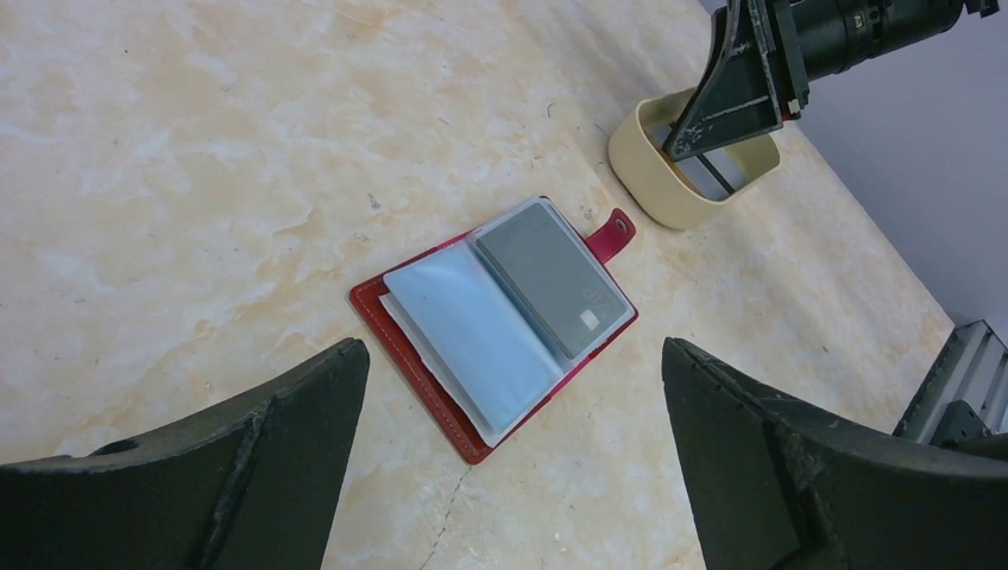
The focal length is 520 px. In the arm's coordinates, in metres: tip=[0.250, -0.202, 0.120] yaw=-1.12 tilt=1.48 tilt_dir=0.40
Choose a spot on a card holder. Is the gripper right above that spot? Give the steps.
Card holder: pixel (493, 327)
Spot straight below the gripper: (408, 450)
Gap right in the image: about 0.034 m
Gap up in the image: about 0.065 m
Image right, in the arm's axes = (cos(yaw), sin(yaw)) = (cos(-1.12), sin(-1.12)) = (0.436, -0.900)
Image up, in the arm's axes = (-sin(yaw), cos(yaw)) = (0.900, 0.436)
Move = gap right * image right + gap up * image up = 0.034 * (0.436, -0.900) + 0.065 * (0.900, 0.436) = (0.073, -0.002) m
Target = tip + move = (0.250, -0.202) + (0.073, -0.002) = (0.323, -0.204) m
Length of the move = sqrt(0.073^2 + (-0.002)^2) = 0.073 m
Lined up (within 0.02 m)? 0.073 >= 0.02, so no
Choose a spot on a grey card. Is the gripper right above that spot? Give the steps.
Grey card: pixel (553, 279)
Spot straight below the gripper: (408, 450)
Gap right in the image: about 0.068 m
Gap up in the image: about 0.102 m
Image right, in the arm's axes = (cos(yaw), sin(yaw)) = (cos(-1.12), sin(-1.12)) = (0.436, -0.900)
Image up, in the arm's axes = (-sin(yaw), cos(yaw)) = (0.900, 0.436)
Move = gap right * image right + gap up * image up = 0.068 * (0.436, -0.900) + 0.102 * (0.900, 0.436) = (0.121, -0.017) m
Target = tip + move = (0.250, -0.202) + (0.121, -0.017) = (0.371, -0.219) m
Length of the move = sqrt(0.121^2 + (-0.017)^2) = 0.122 m
Lined up (within 0.02 m)? 0.122 >= 0.02, so no
